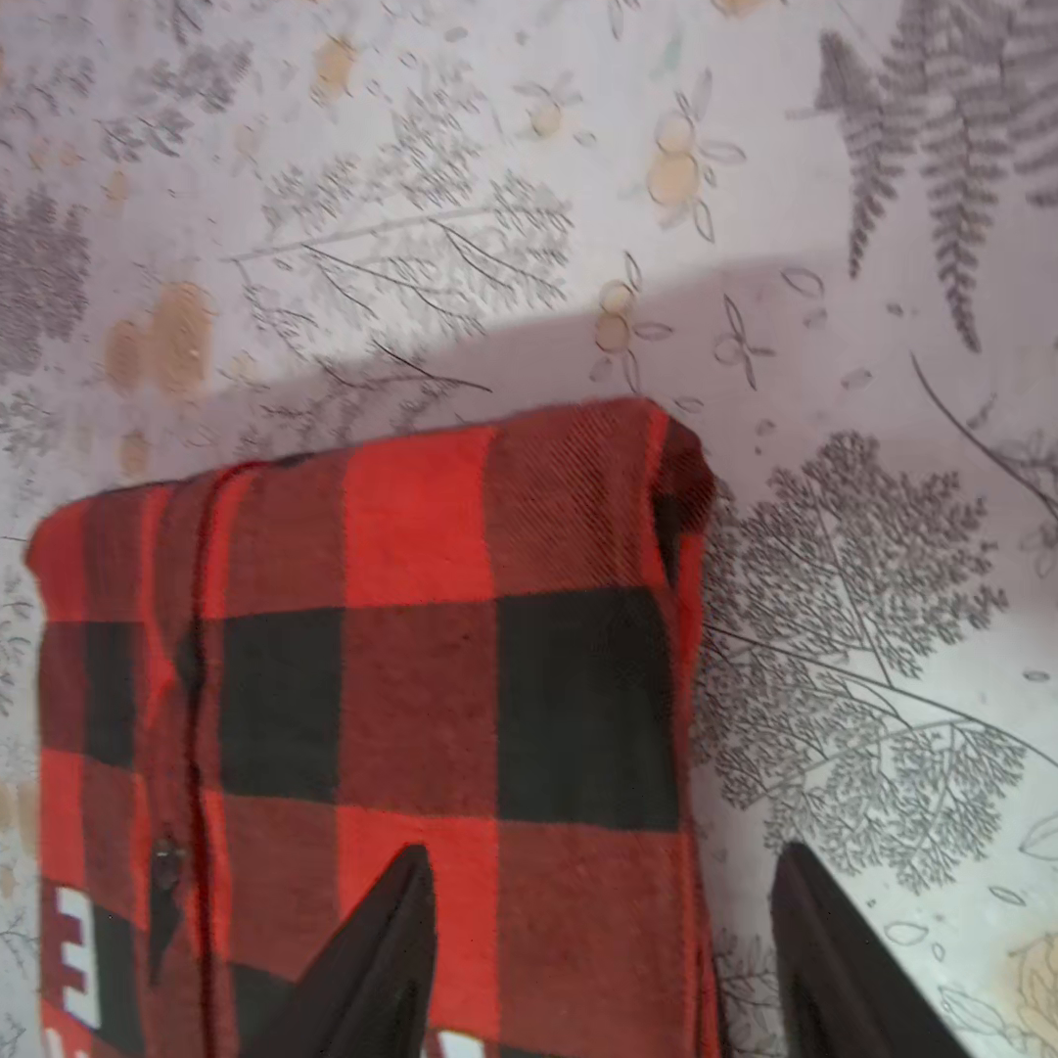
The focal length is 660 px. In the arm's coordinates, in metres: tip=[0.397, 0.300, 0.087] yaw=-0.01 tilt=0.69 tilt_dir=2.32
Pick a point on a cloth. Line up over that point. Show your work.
Cloth: pixel (369, 650)
Going straight down, the gripper lands at: (679, 808)
Error right in the image ≈ -0.073 m
Error up in the image ≈ 0.022 m
Image right, in the arm's axes = (cos(yaw), sin(yaw)) = (cos(-0.01), sin(-0.01)) = (1.000, -0.010)
Image up, in the arm's axes = (-sin(yaw), cos(yaw)) = (0.010, 1.000)
Move = error right × image right + error up × image up = -0.073 × (1.000, -0.010) + 0.022 × (0.010, 1.000) = (-0.073, 0.023) m
Target = tip + move = (0.397, 0.300) + (-0.073, 0.023) = (0.324, 0.323) m
Length of the move = √((-0.073)² + 0.023²) = 0.077 m
Lined up before moving (within 0.02 m)? 0.077 ≥ 0.02, so no
